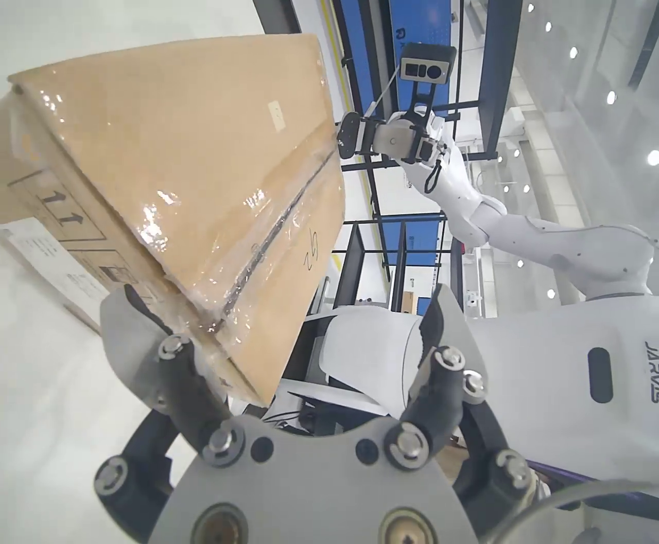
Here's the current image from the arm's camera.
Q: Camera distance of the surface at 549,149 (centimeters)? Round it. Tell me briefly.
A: Seen from the camera, the surface at 549,149 lies at a depth of 356 centimeters.
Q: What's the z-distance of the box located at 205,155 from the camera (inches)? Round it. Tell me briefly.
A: The depth of the box located at 205,155 is 5 inches.
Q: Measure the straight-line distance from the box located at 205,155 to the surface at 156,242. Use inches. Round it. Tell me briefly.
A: The box located at 205,155 and the surface at 156,242 sit about 2 inches from each other.
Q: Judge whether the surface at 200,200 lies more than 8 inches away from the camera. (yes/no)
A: no
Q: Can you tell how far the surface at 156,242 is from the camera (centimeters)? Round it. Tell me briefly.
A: In camera coordinates, the surface at 156,242 has a depth of 11 centimeters.
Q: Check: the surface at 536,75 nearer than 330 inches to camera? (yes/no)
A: yes
